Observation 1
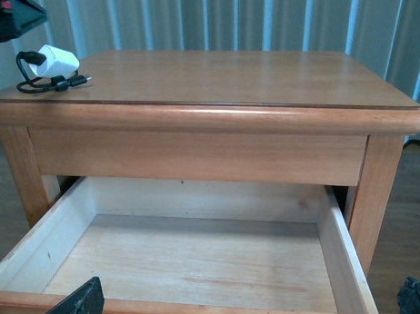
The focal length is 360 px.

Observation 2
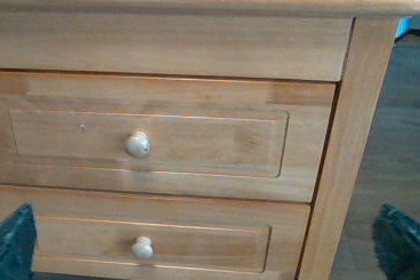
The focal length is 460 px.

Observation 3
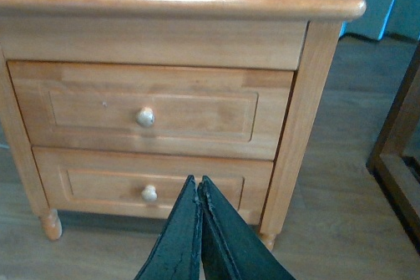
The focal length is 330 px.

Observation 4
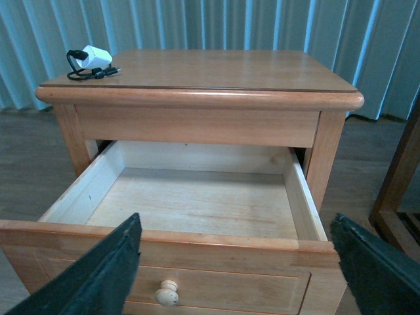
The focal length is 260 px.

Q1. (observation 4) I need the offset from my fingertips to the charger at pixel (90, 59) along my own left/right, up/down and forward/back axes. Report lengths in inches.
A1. Left by 7.9 inches, up by 0.1 inches and forward by 14.2 inches

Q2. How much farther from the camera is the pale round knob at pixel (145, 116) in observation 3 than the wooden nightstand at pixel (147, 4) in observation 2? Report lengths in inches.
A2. 2.7 inches

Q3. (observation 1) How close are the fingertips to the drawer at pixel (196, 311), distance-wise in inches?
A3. 6.6 inches

